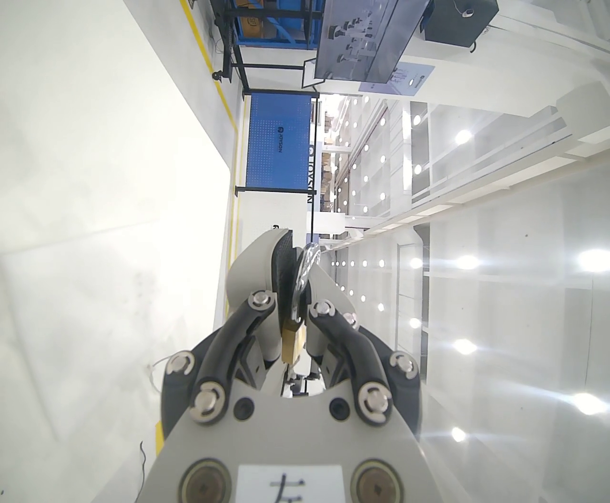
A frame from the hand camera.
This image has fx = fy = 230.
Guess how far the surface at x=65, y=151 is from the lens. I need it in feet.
0.6
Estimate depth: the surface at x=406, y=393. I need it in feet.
0.2
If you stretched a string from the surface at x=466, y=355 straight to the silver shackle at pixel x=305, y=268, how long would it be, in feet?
20.5
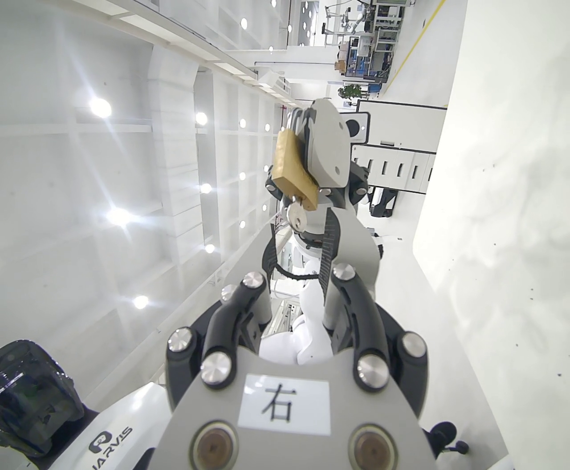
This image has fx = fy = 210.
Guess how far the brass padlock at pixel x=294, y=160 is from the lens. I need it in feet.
0.4
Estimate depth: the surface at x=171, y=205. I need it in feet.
10.8
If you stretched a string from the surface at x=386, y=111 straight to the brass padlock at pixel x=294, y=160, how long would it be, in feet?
6.6
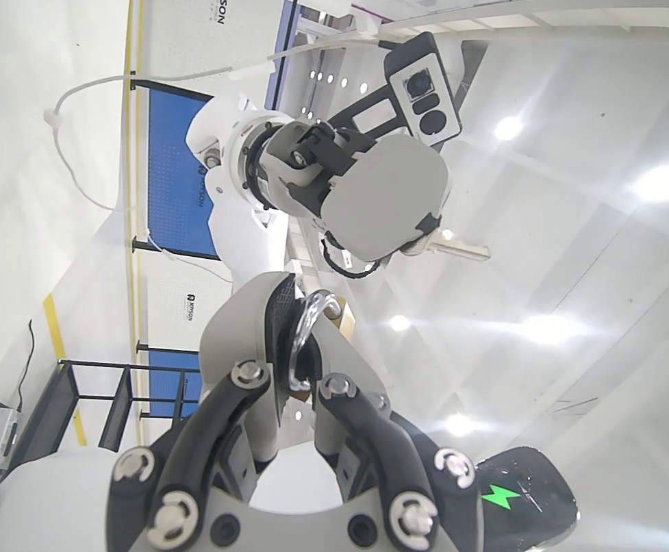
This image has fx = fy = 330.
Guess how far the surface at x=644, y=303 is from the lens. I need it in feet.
14.0
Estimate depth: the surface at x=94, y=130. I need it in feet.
1.3
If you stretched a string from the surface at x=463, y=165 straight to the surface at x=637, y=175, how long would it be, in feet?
7.8
